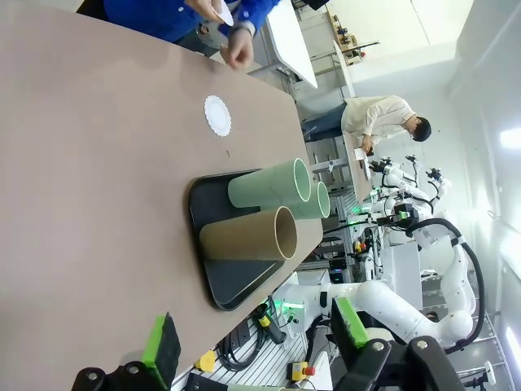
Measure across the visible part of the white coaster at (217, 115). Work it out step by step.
Real size ≈ 9.8 cm
Edges: (209, 95), (226, 135)
Apparent size = √((226 - 209)² + (135 - 95)²) = 43 px
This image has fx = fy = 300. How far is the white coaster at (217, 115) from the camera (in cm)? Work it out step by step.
Distance = focal length × real size / apparent size = 300 × 9.8 / 43 = 68.4 cm
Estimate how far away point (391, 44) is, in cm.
415.7
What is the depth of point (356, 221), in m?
2.451
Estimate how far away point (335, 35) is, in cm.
366.9
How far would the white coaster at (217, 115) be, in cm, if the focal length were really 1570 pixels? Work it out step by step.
Distance = focal length × real size / apparent size = 1570 × 9.8 / 43 = 357.8 cm
